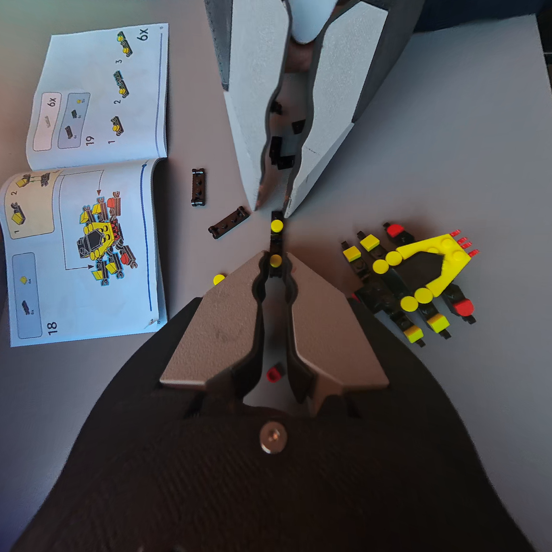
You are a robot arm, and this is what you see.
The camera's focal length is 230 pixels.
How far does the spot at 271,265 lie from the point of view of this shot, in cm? The depth is 14.9 cm.
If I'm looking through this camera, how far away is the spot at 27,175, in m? About 0.159 m.
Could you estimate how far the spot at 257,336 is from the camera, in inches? I'd estimate 3.1 in.
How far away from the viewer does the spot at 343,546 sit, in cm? 3.7 cm.
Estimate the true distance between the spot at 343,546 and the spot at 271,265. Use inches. I get 4.9 in.
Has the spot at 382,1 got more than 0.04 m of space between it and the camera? yes
